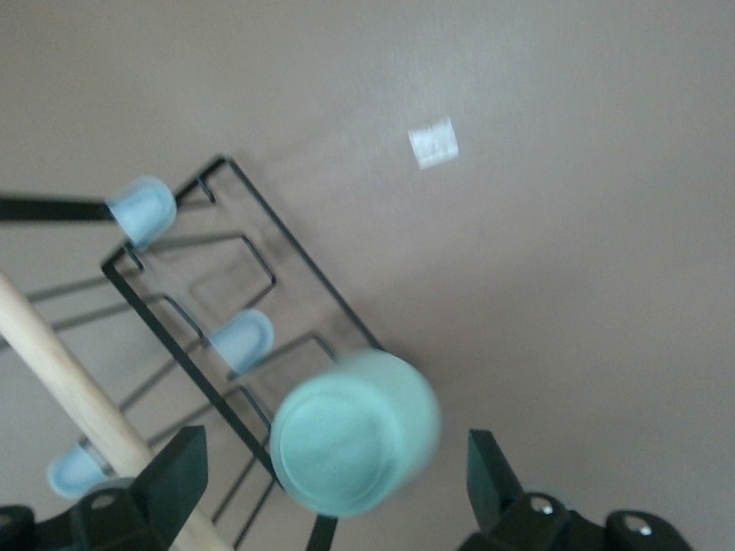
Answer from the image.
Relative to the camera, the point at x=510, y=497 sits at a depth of 11 centimeters.
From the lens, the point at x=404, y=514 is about 35 centimeters away.
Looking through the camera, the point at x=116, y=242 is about 34 centimeters away.
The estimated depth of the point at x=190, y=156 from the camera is 33 centimeters.
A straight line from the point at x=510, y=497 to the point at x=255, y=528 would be 32 centimeters long.
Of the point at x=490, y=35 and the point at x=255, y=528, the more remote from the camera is the point at x=255, y=528.
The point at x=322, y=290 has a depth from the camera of 33 centimeters.
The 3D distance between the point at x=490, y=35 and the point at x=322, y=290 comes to 21 centimeters.
